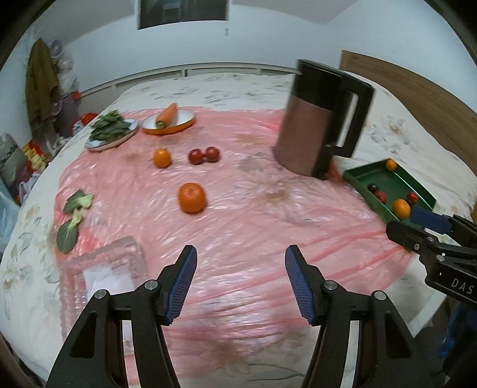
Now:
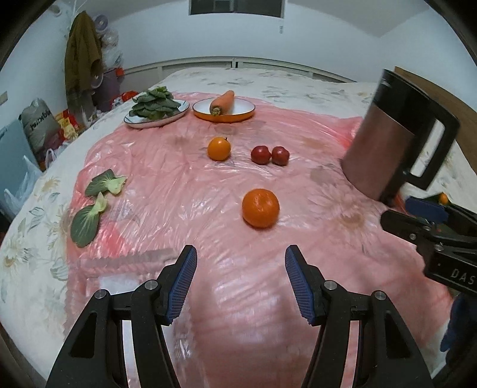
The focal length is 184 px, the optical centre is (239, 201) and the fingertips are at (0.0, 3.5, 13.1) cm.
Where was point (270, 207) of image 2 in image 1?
[197, 195]
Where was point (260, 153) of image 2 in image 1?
[194, 156]
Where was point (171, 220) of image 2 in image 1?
[129, 219]
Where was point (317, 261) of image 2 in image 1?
[236, 230]
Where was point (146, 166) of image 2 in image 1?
[107, 182]
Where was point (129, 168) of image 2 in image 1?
[95, 186]
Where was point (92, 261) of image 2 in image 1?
[75, 259]
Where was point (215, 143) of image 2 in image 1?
[158, 154]
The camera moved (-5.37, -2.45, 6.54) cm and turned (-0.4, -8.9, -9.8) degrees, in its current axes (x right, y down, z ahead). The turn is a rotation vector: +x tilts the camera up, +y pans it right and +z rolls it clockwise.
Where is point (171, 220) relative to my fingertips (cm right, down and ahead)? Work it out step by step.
In image 1: (129, 219)
Lens distortion: too large to triangulate
Depth ≈ 21.5 cm
Right of the camera ≈ -8.4 cm
Down from the camera ≈ 2.3 cm
From the fingertips = (right, down, depth) - fingertips = (-8.4, 2.3, 21.5) - (0.0, 3.5, 13.1) = (-8.4, -1.2, 8.4) cm
Between the fingers? no
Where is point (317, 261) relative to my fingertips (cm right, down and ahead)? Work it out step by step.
In image 1: (236, 230)
Lens distortion: too large to triangulate
Depth ≈ 18.0 cm
Right of the camera ≈ 8.5 cm
Down from the camera ≈ 6.5 cm
From the fingertips = (right, down, depth) - fingertips = (8.5, 6.5, 18.0) - (0.0, 3.5, 13.1) = (8.5, 3.0, 4.9) cm
Between the fingers? no
